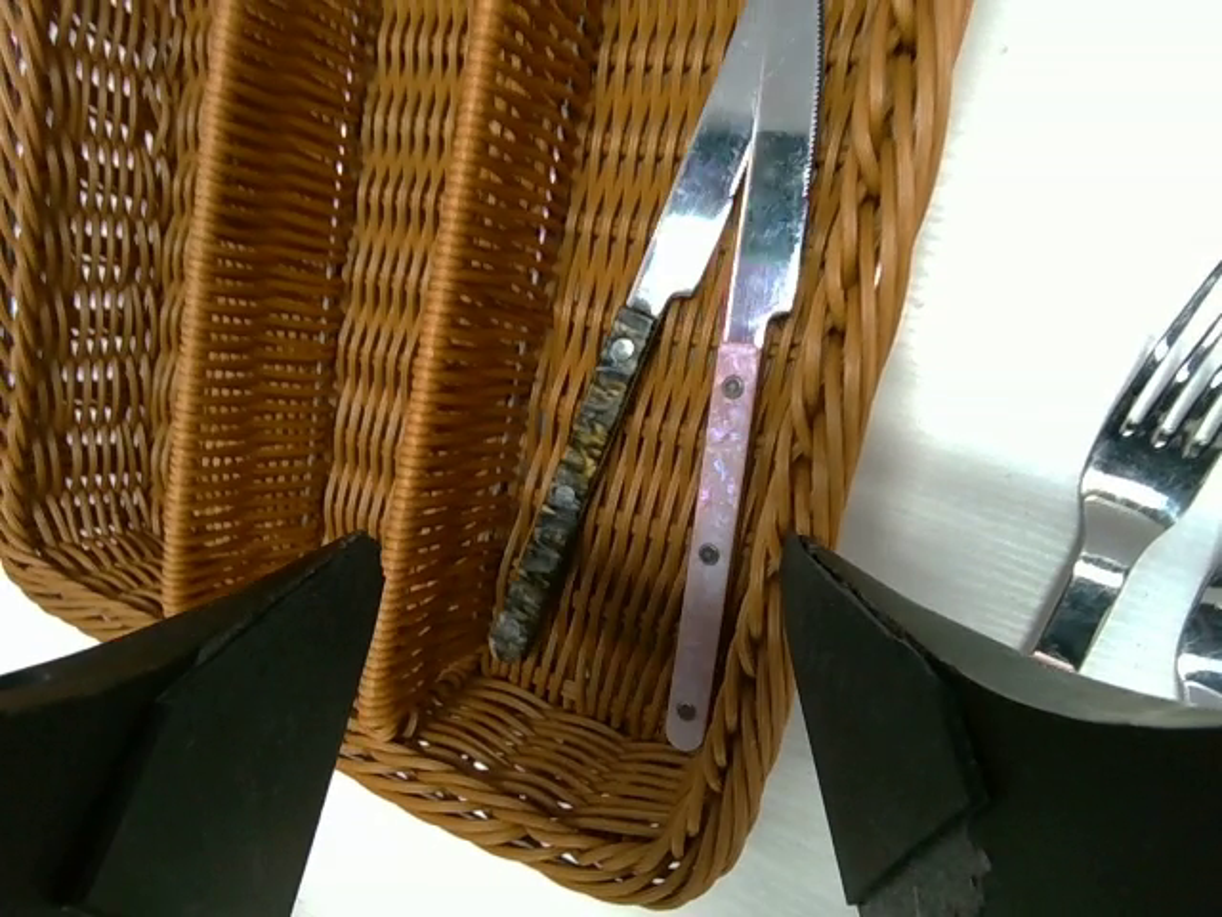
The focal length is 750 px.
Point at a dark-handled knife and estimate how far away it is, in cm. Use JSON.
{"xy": [575, 461], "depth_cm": 22.1}
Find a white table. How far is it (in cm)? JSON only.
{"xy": [1070, 172], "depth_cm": 17.9}
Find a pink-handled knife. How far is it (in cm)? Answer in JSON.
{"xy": [724, 480], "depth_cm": 20.7}
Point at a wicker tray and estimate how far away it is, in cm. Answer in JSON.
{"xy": [270, 287], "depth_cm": 23.6}
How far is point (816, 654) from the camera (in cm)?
12.6
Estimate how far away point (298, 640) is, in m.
0.110
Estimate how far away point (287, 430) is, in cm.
25.7
